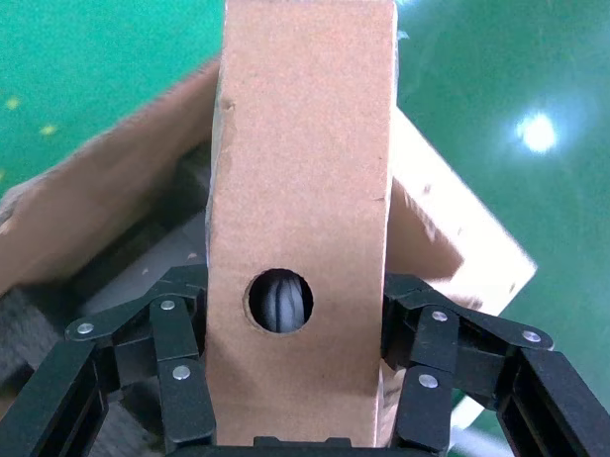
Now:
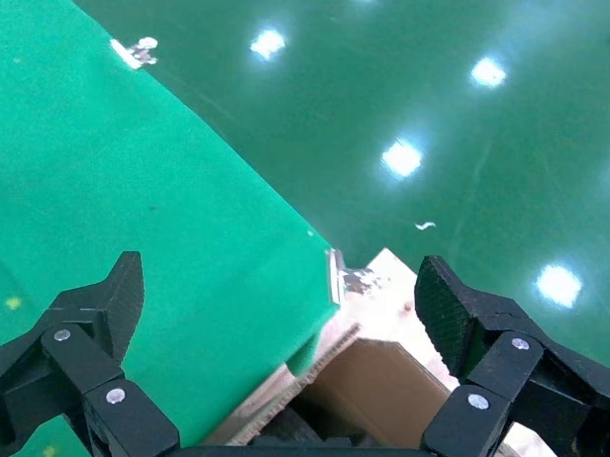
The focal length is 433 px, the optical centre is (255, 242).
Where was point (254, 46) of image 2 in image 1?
out of view
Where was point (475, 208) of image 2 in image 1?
out of view
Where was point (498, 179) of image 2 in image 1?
out of view
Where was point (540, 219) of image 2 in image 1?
out of view
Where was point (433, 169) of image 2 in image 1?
out of view
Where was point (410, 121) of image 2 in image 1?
out of view
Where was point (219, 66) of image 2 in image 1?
out of view
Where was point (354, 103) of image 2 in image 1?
out of view
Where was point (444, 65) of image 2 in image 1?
out of view
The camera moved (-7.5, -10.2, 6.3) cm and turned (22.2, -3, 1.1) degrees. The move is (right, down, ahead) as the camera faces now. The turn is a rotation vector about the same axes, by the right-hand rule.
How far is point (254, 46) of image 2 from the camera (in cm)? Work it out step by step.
In image 1: out of view, so can't triangulate
Depth ≈ 72.7 cm
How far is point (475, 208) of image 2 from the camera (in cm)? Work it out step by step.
In image 1: out of view, so can't triangulate
Depth ≈ 63.5 cm
